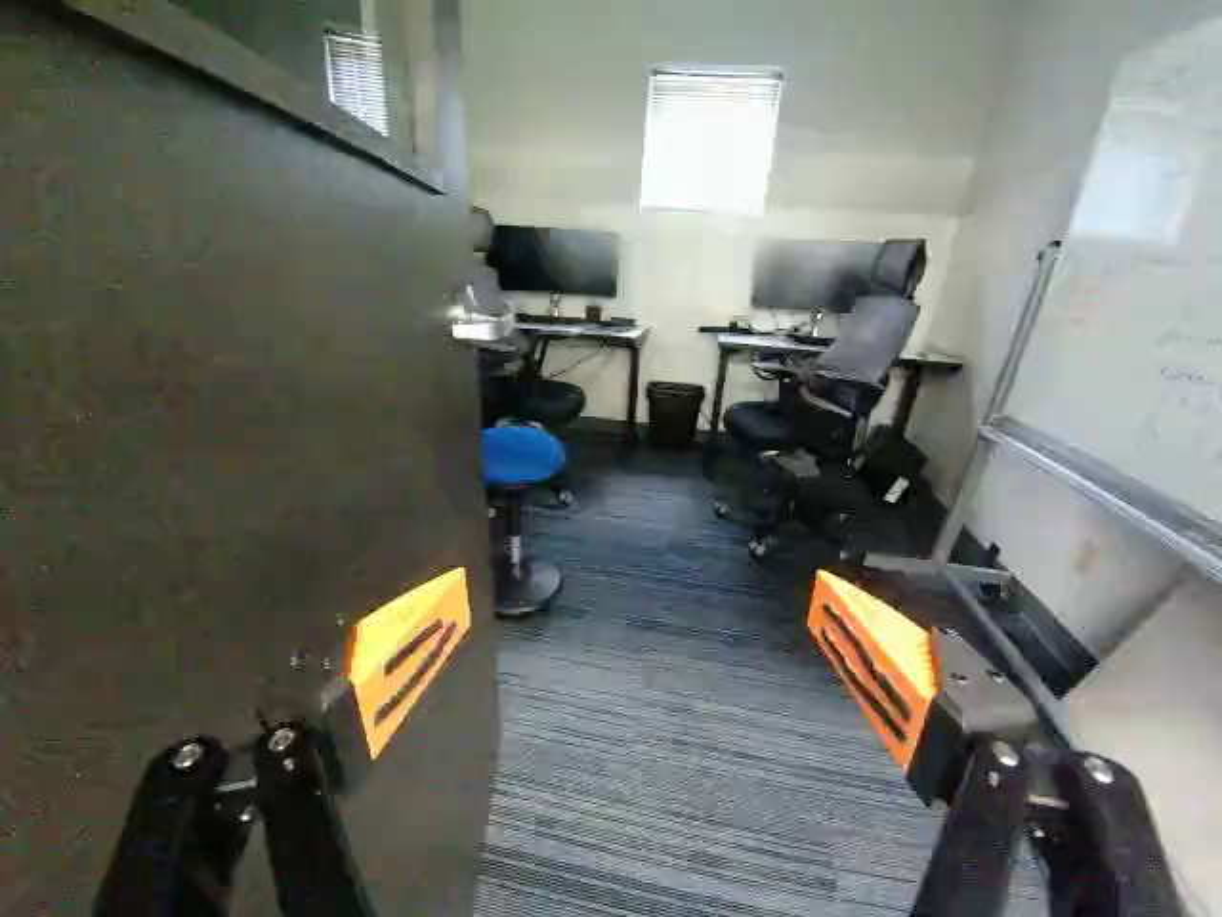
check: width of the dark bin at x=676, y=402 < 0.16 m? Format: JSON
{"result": false}
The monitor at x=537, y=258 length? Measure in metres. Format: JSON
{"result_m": 0.82}
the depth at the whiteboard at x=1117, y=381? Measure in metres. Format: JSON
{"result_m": 1.08}
